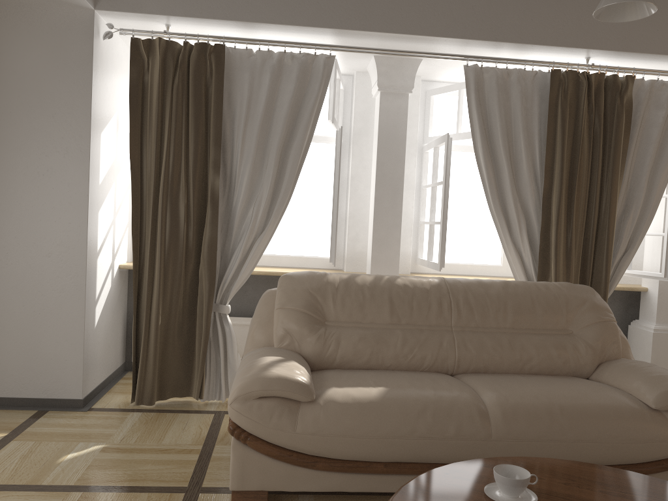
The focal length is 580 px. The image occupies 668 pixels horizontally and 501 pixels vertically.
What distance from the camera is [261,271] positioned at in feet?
13.4

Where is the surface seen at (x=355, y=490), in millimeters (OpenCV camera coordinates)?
(86, 968, 2337)

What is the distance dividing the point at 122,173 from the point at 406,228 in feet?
6.82

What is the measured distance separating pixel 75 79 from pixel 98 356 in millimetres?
1675

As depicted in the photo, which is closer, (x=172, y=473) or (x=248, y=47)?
(x=172, y=473)

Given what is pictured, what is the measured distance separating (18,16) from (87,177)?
965 mm

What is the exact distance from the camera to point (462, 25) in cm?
346

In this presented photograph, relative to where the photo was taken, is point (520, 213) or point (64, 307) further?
point (520, 213)

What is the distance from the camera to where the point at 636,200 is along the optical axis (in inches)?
148

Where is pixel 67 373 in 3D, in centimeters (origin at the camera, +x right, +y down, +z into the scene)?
(-155, 72, 337)

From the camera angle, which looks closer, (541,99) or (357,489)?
(357,489)

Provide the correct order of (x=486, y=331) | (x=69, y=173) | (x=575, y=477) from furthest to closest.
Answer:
(x=69, y=173) > (x=486, y=331) > (x=575, y=477)

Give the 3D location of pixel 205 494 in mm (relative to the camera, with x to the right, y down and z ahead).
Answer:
(-538, 1023, 2428)

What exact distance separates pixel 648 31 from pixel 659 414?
2.38 meters

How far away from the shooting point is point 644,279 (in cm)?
437

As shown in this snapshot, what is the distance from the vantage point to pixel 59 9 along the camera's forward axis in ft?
10.7

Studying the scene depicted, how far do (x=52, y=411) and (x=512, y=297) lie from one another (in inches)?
105

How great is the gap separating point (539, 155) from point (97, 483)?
10.1 ft

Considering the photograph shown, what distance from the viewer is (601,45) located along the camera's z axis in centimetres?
353

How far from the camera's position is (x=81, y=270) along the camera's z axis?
3.35 meters

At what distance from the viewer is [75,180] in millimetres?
3319

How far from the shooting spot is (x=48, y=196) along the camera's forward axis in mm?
3311

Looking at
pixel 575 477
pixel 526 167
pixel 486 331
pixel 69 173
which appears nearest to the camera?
pixel 575 477
